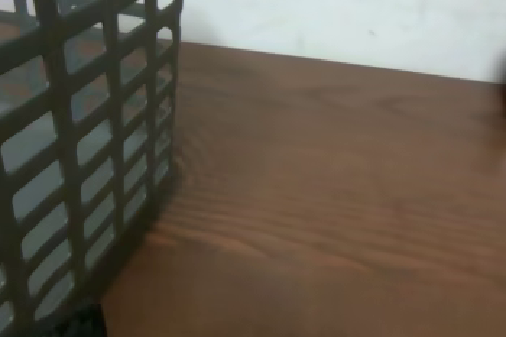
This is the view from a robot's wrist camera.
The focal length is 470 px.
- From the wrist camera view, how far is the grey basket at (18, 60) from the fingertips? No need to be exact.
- about 13cm
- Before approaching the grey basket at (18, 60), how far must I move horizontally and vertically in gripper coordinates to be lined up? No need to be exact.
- left 10cm, up 3cm
